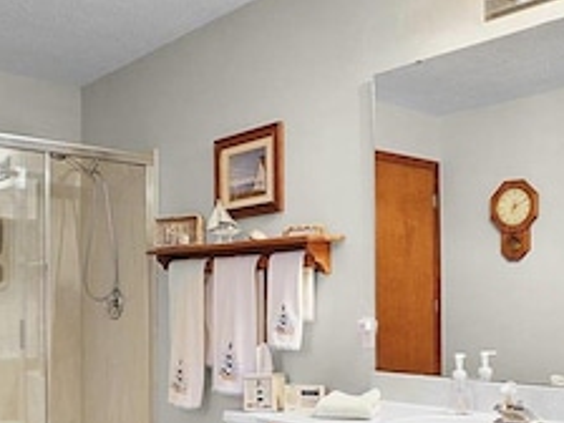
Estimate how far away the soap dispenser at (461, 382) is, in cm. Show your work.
Opposite edges: (460, 351), (461, 414)
True size: about 19.9 cm
Size in the image = sqrt((461 - 460)^2 + (414 - 351)^2) = 63 px
Focal length: about 740 px
Distance from the camera = focal length * true size / size in the image = 740 * 19.9 / 63 = 233.7 cm
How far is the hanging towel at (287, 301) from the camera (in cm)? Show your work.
Opposite edges: (285, 252), (285, 351)
True size: about 39.3 cm
Size in the image = 351 - 252 = 99 px
Distance from the camera = focal length * true size / size in the image = 740 * 39.3 / 99 = 293.8 cm
